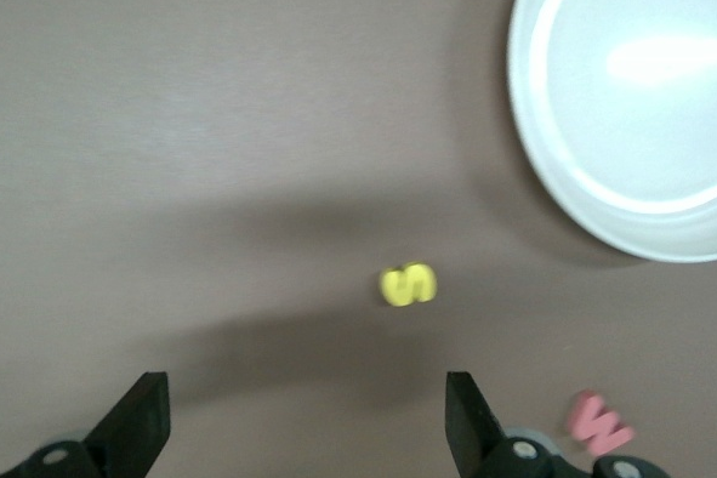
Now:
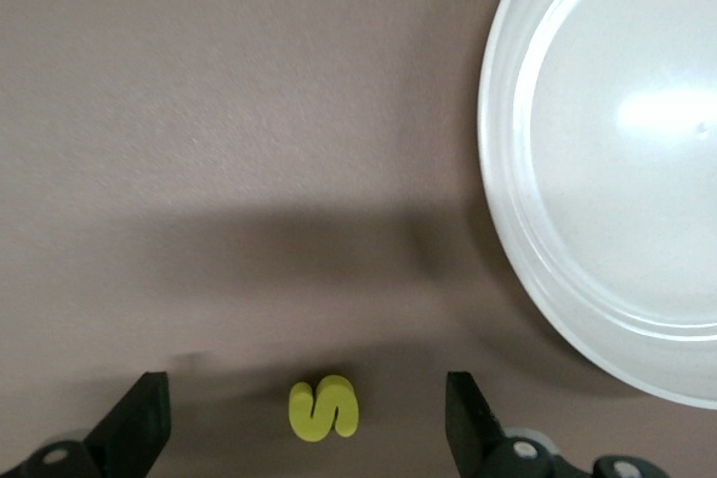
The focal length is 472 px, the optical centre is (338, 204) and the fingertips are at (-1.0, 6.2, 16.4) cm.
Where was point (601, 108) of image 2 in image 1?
[595, 56]
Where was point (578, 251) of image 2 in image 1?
[595, 170]
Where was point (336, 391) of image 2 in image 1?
[416, 270]
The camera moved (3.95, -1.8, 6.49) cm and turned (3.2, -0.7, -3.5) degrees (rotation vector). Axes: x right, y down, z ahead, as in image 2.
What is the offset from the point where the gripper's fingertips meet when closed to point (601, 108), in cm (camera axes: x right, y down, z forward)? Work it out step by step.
Same point in image 1: (595, 56)
Lens distortion: small
Without the rotation = (595, 56) rotated by (-3.2, 0.7, 3.5) degrees = (606, 99)
Disparity in y = 99 - 108 = -9 px, too small to triangulate
Depth by eye ≈ 17.8 cm
Right of the camera = (x - centre x) * depth / focal length = (601 - 338) * 17.8 / 472 = 9.9 cm
Down from the camera = (y - centre y) * depth / focal length = (108 - 204) * 17.8 / 472 = -3.6 cm
From the fingertips = (right, down, depth) - fingertips = (9.9, -3.6, 17.8) - (-1.0, 6.2, 16.4) = (10.9, -9.8, 1.4) cm
Between the fingers? no
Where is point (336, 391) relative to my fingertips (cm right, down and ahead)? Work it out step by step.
Same point in image 1: (416, 270)
Lens distortion: small
Without the rotation = (416, 270) rotated by (-3.2, 0.7, 3.5) degrees = (418, 302)
Disparity in y = 302 - 391 = -89 px
Pixels from centre = 302 - 204 = 98 px
Depth = (focal length * move down - pixels from centre * move ahead) / disparity = (472 * (-1.8) - 98 * 6.49) / (-89) = (-849.6 - 636.02) / (-89) = -1485.62 / (-89) = 16.7 cm
Right of the camera = (x - centre x) * depth / focal length = (336 - 338) * 16.7 / 472 = -0.1 cm
Down from the camera = (y - centre y) * depth / focal length = (391 - 204) * 16.7 / 472 = 6.6 cm
From the fingertips = (right, down, depth) - fingertips = (-0.1, 6.6, 16.7) - (-1.0, 6.2, 16.4) = (0.9, 0.4, 0.3) cm
Between the fingers? yes
